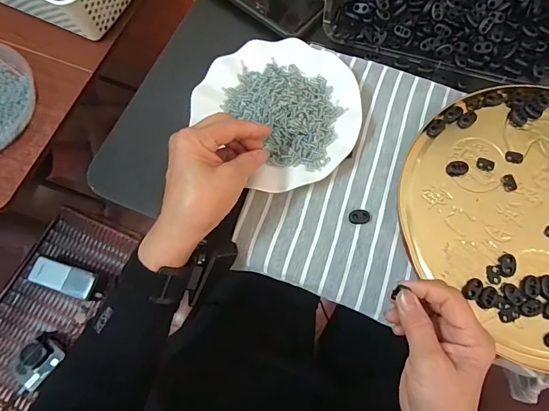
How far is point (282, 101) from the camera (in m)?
0.42
